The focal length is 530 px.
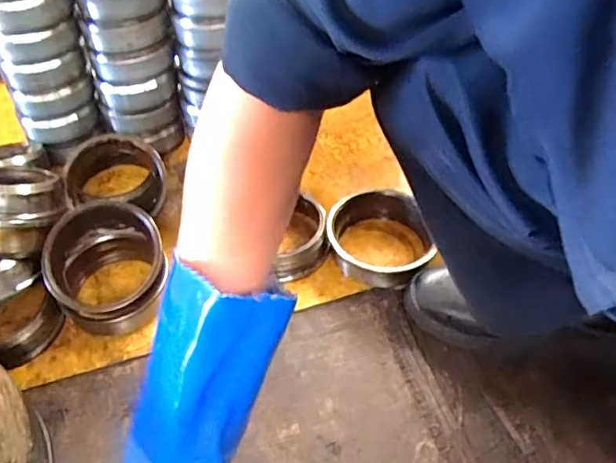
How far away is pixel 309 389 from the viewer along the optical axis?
57.7 centimetres

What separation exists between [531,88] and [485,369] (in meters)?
0.43

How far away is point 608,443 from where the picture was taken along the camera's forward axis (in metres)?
0.55

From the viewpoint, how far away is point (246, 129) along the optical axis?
0.954 feet

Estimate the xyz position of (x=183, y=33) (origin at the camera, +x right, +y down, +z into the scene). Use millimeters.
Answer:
(-165, -260, 683)

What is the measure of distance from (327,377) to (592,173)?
41.0 centimetres

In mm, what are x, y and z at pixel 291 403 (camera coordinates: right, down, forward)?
(-19, 180, 566)

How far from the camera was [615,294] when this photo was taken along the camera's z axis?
10.02 inches

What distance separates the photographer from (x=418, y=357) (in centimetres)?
60.2

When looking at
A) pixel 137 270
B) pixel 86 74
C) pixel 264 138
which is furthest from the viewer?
pixel 86 74

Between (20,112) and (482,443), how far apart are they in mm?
729

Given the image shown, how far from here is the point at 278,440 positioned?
21.36 inches

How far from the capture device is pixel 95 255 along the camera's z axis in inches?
25.61

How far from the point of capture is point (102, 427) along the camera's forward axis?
545mm

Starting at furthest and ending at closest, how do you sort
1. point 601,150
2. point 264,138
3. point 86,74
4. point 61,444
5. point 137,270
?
point 86,74 → point 137,270 → point 61,444 → point 264,138 → point 601,150

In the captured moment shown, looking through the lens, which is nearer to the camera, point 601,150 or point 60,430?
point 601,150

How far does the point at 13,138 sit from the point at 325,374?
66.4cm

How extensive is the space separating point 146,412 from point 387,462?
11.54 inches

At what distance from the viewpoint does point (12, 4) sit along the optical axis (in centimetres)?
63.9

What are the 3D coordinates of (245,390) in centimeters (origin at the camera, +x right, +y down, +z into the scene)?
(-3.9, 9.6, 32.3)

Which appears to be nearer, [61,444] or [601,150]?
[601,150]

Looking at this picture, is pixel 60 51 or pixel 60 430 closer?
pixel 60 430

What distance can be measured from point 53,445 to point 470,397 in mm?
430
